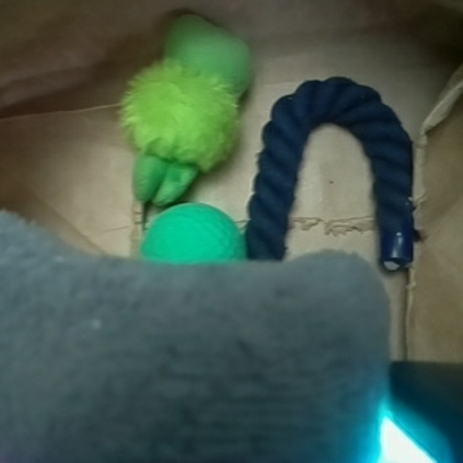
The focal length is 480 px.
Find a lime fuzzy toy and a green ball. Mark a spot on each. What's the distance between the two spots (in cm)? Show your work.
Lime fuzzy toy: at (179, 114), depth ≈ 17.4 cm
Green ball: at (191, 237), depth ≈ 16.9 cm
Gap in the image plane ≈ 4.6 cm
Depth gap = 17.4 − 16.9 = 0.5 cm
Straight-line distance = √(gap in the image plane² + depth gap²) = √(4.6² + 0.5²) = 4.6 cm
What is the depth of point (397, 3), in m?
0.188
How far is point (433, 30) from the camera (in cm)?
19.6
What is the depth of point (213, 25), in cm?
19.0
